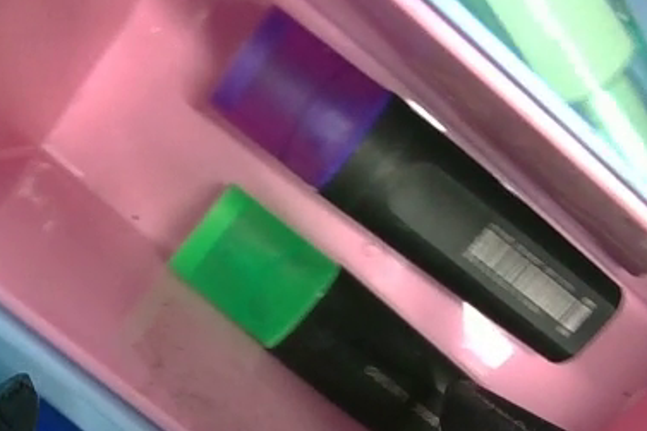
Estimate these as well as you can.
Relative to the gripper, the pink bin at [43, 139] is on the left.
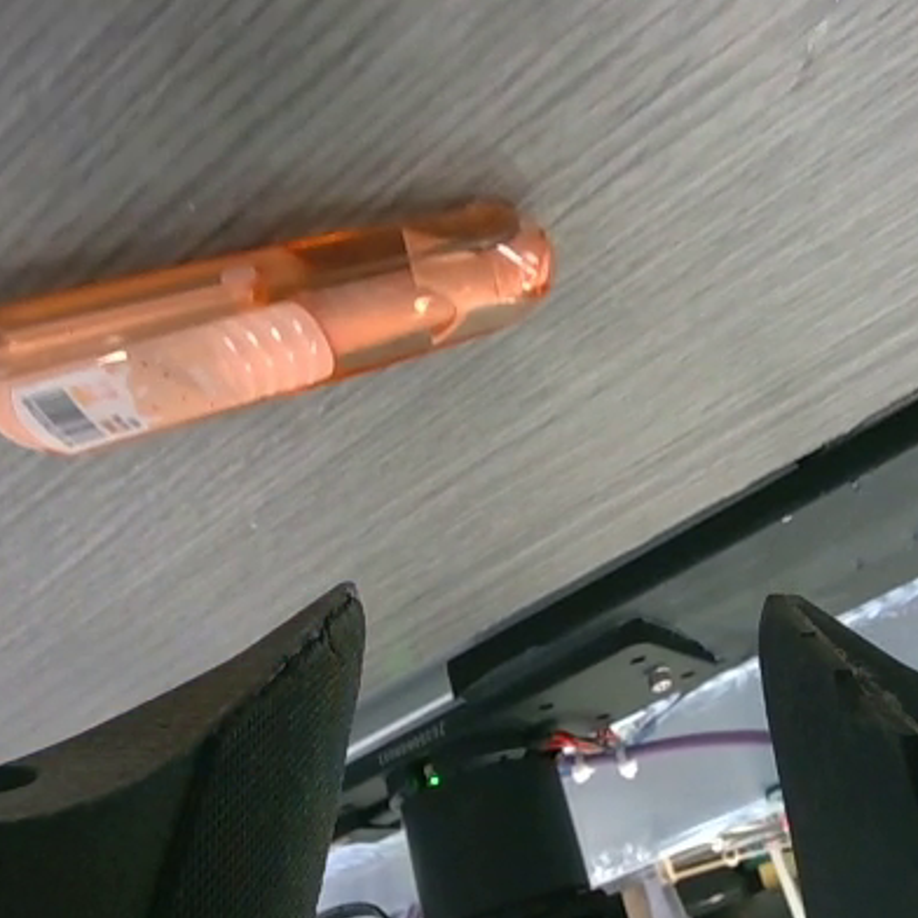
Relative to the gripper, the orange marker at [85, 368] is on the left.
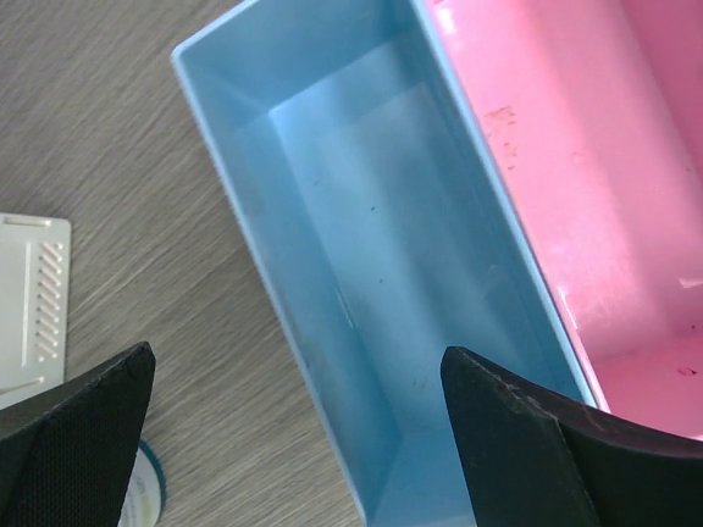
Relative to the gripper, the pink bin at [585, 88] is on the right.
